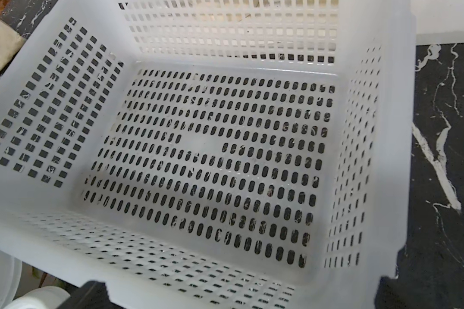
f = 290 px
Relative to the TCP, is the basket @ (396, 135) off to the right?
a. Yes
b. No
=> a
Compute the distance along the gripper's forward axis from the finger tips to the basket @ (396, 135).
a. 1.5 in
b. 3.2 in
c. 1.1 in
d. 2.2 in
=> b
